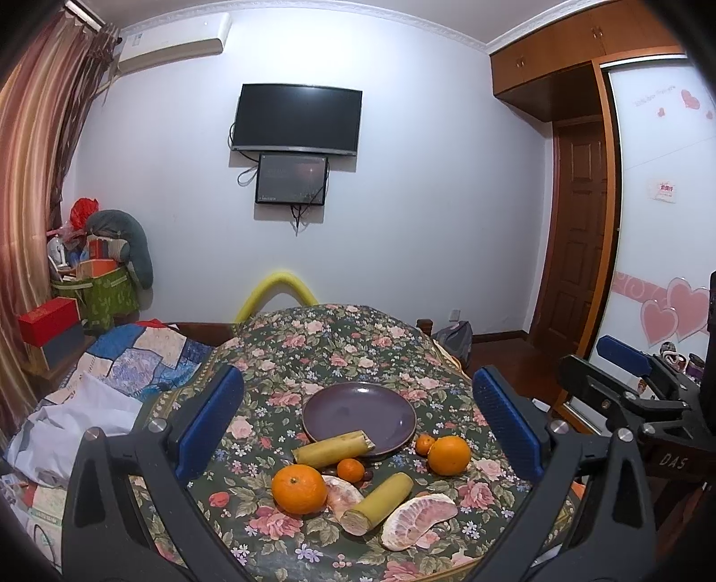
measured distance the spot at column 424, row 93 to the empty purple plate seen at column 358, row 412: 192.1 centimeters
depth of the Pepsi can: not found
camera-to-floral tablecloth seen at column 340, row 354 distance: 71.6 centimeters
